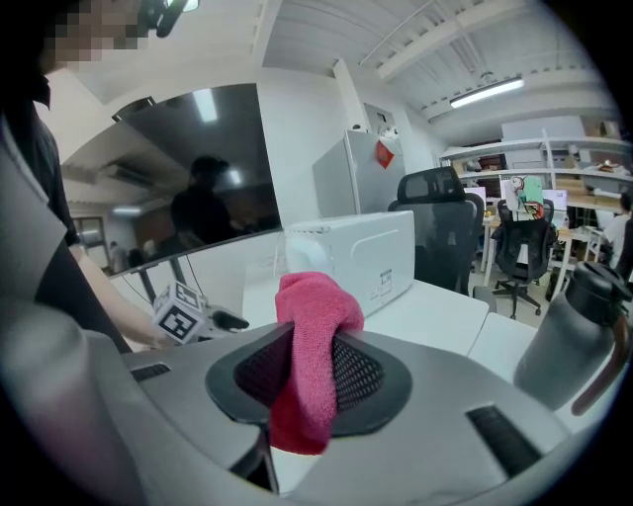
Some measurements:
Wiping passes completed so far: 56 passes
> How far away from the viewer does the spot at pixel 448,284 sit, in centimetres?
Around 59 cm.
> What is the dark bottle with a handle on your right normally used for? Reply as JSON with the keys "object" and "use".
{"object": "bottle", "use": "holding and carrying drinks"}
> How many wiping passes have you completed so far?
56 passes
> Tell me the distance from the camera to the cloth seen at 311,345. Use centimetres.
Around 9 cm.
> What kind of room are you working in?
I'm in a bright office or lab-like workspace with white walls, desks and shelves.
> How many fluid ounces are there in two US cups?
There are 16 US fluid ounces in two US cups.
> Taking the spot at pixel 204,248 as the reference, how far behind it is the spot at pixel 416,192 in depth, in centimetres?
By about 20 cm.
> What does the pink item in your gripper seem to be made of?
Soft, fuzzy fabric
